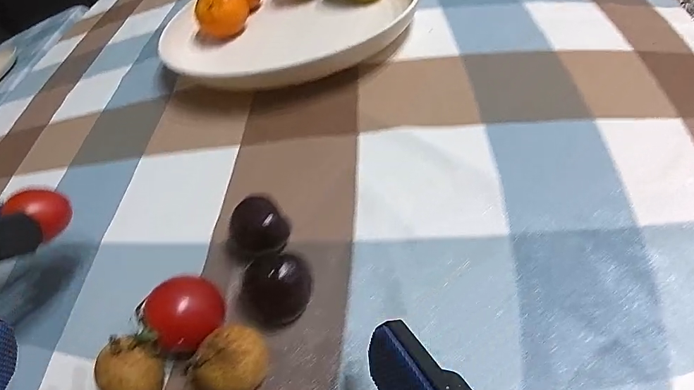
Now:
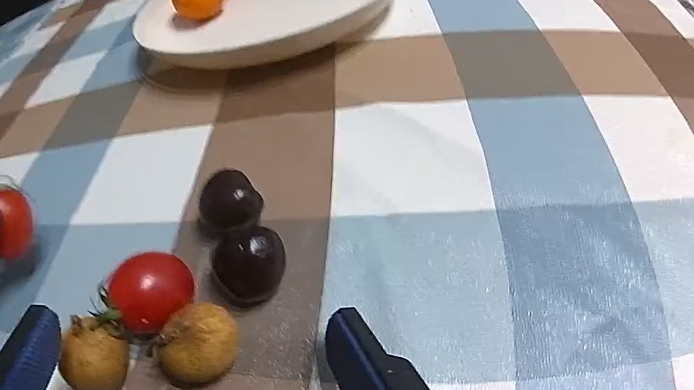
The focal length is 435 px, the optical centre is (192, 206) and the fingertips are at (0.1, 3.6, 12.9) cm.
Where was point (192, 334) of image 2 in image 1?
[226, 355]
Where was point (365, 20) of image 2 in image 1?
[387, 41]
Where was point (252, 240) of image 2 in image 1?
[282, 266]
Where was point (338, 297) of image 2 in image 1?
[361, 318]
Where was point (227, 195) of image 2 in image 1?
[257, 220]
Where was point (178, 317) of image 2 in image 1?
[212, 338]
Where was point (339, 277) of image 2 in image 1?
[362, 299]
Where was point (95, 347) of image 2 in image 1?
[133, 365]
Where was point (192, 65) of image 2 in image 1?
[217, 87]
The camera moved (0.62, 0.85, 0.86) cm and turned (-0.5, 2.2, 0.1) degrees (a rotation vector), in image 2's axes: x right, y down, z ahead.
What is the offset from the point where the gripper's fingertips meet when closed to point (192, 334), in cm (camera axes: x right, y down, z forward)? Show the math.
In image 1: (226, 355)
Lens distortion: too large to triangulate
Depth by eye ≈ 13.3 cm
Right of the camera ≈ 0.0 cm
Down from the camera ≈ 4.1 cm
Offset = (right, down, depth) - fingertips = (0.0, 4.1, 13.3) - (0.1, 3.6, 12.9) = (-0.1, 0.5, 0.4) cm
Would the fingertips close on that exact spot? yes
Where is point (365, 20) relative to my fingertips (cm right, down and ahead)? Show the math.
In image 1: (387, 41)
Lens distortion: too large to triangulate
Depth by eye ≈ 22.3 cm
Right of the camera ≈ 10.2 cm
Down from the camera ≈ -10.9 cm
Offset = (right, down, depth) - fingertips = (10.2, -10.9, 22.3) - (0.1, 3.6, 12.9) = (10.1, -14.5, 9.4) cm
Would the fingertips close on that exact spot? no
